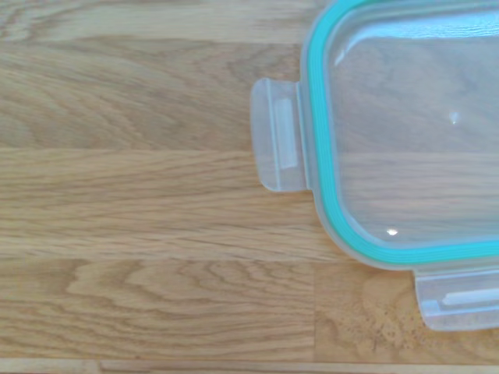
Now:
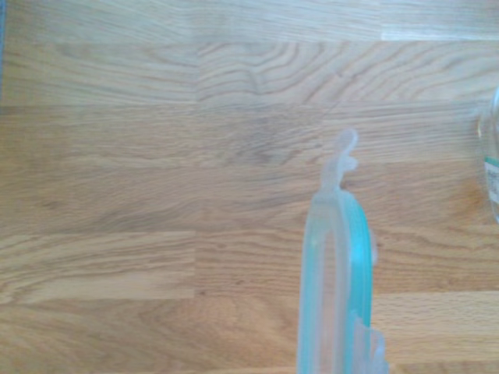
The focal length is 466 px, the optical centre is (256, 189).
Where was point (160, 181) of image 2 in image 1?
out of view
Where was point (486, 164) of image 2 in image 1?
out of view
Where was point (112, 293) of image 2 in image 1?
[181, 31]
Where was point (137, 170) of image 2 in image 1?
out of view
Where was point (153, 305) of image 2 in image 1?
[247, 54]
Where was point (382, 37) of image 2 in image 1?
out of view
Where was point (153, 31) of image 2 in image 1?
out of view
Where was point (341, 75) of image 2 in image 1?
out of view
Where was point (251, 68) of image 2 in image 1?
out of view
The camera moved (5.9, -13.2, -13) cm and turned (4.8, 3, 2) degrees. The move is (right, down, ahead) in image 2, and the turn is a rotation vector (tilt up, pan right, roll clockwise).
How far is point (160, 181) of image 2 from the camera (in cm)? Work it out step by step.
Same point in image 1: out of view, so can't triangulate
Depth by eye ≈ 36.6 cm
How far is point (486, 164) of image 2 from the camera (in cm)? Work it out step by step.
Same point in image 1: out of view, so can't triangulate
Depth by eye ≈ 37.4 cm
